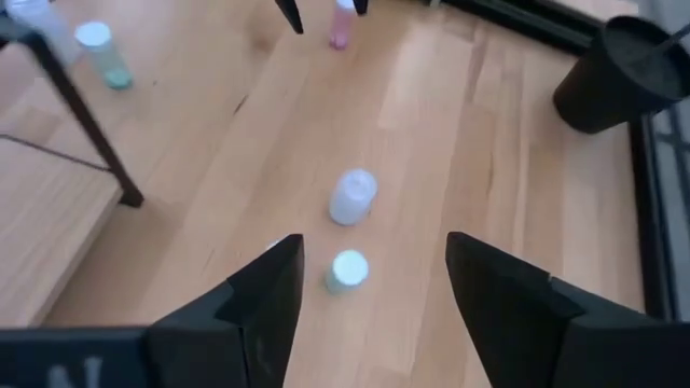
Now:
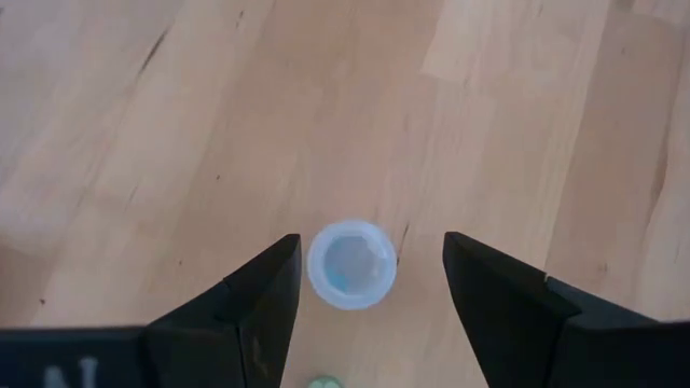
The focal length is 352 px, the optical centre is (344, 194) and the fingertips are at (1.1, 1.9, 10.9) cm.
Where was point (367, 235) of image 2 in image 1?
[361, 181]
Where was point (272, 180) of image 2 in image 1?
[306, 167]
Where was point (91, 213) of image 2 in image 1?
[208, 182]
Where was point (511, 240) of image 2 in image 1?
[426, 202]
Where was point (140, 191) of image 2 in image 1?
[235, 172]
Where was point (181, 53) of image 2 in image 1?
[255, 108]
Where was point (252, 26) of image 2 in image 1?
[291, 98]
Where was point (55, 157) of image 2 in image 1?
[185, 156]
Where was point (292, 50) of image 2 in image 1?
[312, 110]
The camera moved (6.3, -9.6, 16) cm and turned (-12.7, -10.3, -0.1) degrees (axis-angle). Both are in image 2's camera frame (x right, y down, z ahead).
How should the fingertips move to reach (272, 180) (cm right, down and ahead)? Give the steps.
Match in image 1: (306, 167)
Lens distortion: small
Without the rotation = (306, 167) rotated by (12.7, 10.3, 0.1) degrees = (370, 86)
Parallax in x = 370 - 272 = 98 px
Pixels from centre = 370 - 344 = 26 px
Depth = (focal length * move right - pixels from centre * move ahead) / parallax = (352 * 6.3 - 26 * 16) / 98 = (2217.6 - 416) / 98 = 1801.6 / 98 = 18.4 cm
Right of the camera = (x - centre x) * depth / focal length = (272 - 344) * 18.4 / 352 = -3.8 cm
Down from the camera = (y - centre y) * depth / focal length = (180 - 194) * 18.4 / 352 = -0.7 cm
From the fingertips = (right, down, depth) - fingertips = (-3.8, -0.7, 18.4) - (1.1, 1.9, 10.9) = (-4.9, -2.6, 7.5) cm
Between the fingers? no
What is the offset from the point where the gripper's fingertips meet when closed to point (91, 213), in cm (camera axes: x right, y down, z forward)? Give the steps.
Match in image 1: (208, 182)
Lens distortion: small
Without the rotation = (208, 182) rotated by (12.7, 10.3, 0.1) degrees = (274, 104)
Parallax in x = 274 - 91 = 183 px
Pixels from centre = 274 - 344 = -70 px
Depth = (focal length * move right - pixels from centre * move ahead) / parallax = (352 * 6.3 - (-70) * 16) / 183 = (2217.6 - (-1120)) / 183 = 3337.6 / 183 = 18.2 cm
Right of the camera ~ -13.3 cm
Down from the camera ~ 1.0 cm
From the fingertips = (right, down, depth) - fingertips = (-13.3, 1.0, 18.2) - (1.1, 1.9, 10.9) = (-14.4, -0.9, 7.3) cm
Between the fingers? no
